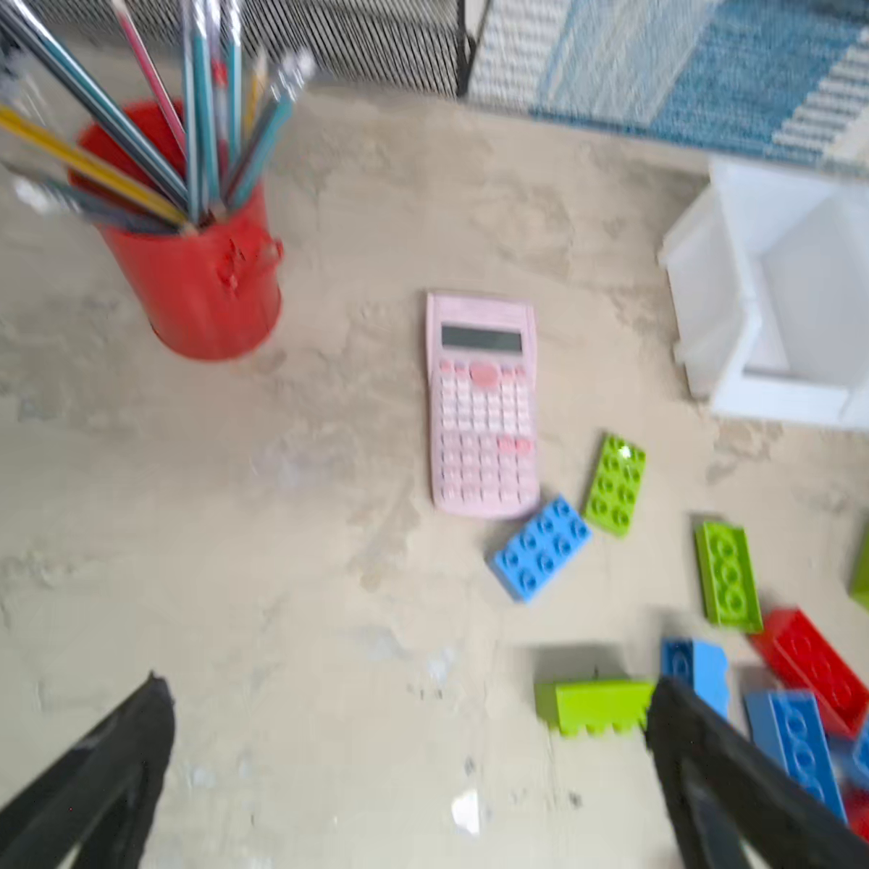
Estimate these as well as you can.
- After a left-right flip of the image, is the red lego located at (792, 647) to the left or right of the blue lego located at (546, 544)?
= left
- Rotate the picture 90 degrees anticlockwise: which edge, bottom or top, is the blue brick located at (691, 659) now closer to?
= top
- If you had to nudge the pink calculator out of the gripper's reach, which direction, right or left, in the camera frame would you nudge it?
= right
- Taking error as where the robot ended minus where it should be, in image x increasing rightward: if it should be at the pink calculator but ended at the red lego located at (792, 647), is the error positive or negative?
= positive
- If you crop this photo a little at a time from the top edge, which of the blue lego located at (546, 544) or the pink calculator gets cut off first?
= the pink calculator
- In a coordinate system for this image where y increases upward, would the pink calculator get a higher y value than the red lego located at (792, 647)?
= yes
